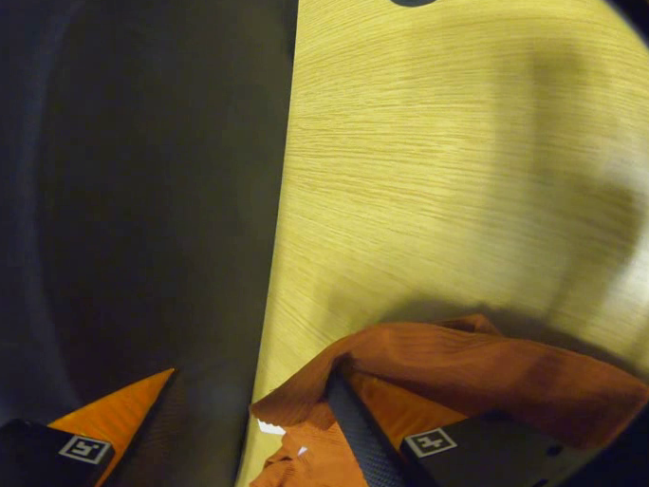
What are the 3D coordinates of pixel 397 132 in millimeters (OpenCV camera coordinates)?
(60, -94, 216)

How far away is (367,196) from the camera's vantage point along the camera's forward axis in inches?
9.70

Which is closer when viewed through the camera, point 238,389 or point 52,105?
point 52,105

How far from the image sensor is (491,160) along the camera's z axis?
0.164 m

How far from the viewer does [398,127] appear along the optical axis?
0.215 metres

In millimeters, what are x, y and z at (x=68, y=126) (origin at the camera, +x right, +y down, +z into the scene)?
(-170, -94, 139)

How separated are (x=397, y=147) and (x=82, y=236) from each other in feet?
0.802

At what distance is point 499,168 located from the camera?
0.526 feet

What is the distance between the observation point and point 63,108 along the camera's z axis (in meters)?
0.132

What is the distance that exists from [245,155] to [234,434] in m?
0.453

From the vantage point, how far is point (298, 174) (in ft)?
1.020

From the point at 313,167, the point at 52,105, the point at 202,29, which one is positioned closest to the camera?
the point at 52,105

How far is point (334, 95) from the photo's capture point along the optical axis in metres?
0.260

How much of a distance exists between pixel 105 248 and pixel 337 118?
0.236 meters

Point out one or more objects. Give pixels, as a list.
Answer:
- garment [461, 380]

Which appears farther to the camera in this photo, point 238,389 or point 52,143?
point 238,389

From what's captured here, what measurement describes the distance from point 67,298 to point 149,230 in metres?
0.090

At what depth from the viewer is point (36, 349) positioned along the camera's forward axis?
13.7 centimetres
